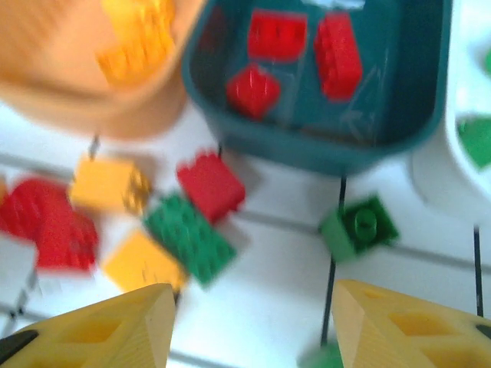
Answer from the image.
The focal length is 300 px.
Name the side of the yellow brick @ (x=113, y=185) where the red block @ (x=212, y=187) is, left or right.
right
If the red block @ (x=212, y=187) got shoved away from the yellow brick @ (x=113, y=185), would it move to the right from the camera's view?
yes
